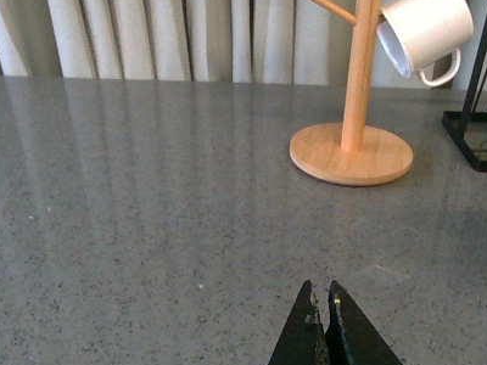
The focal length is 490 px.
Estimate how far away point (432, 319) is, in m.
0.315
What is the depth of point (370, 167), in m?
0.476
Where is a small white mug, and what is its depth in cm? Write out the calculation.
Location: (426, 27)
Edge pixels: (388, 57), (470, 16)
Apparent span = sqrt((470 - 388)^2 + (57 - 16)^2) = 92 px
True span ≈ 8.3 cm
Depth = focal length * true span / apparent span = 490 * 8.3 / 92 = 44.2 cm
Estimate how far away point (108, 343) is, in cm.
29.0
